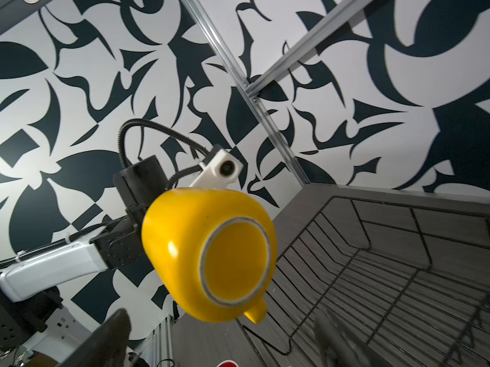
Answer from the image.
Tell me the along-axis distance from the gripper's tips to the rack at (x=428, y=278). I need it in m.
About 0.20 metres.

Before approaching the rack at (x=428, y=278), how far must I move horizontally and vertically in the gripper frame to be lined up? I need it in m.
Shift 0.35 metres right and 0.19 metres down.

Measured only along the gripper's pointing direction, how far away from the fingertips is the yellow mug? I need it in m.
Roughly 0.03 metres ahead of the tips.

